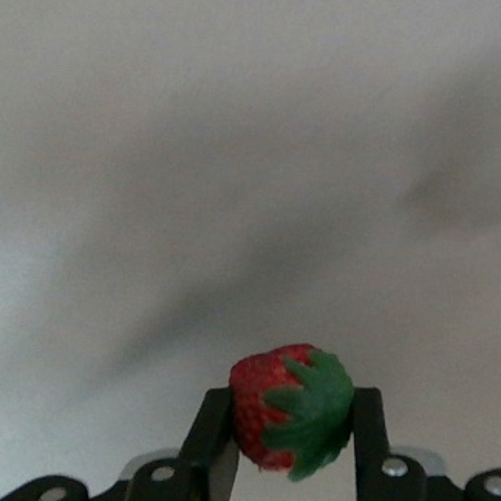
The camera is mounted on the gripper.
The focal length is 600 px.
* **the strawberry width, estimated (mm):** 28
